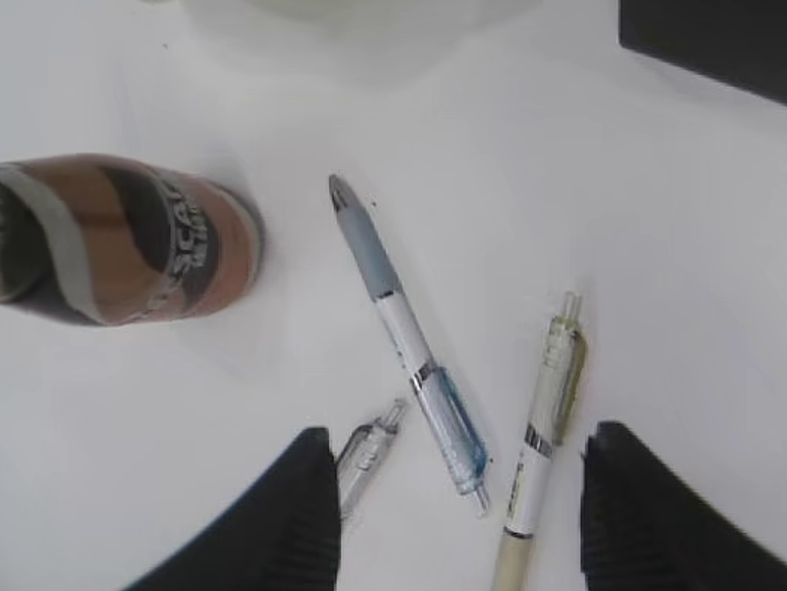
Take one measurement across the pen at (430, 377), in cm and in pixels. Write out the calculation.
Actual size: about 14.6 cm
Endpoints: (341, 179), (487, 505)
Size in pixels = sqrt((487 - 341)^2 + (505 - 179)^2) = 357 px
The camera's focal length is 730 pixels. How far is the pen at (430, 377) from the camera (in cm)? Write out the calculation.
Distance = focal length * actual size / size in pixels = 730 * 14.6 / 357 = 29.9 cm
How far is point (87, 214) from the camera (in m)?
0.220
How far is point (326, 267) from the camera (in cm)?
31.0
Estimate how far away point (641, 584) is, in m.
0.089
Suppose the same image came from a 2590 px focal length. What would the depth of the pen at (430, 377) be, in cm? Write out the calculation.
Distance = focal length * actual size / size in pixels = 2590 * 14.6 / 357 = 105.9 cm
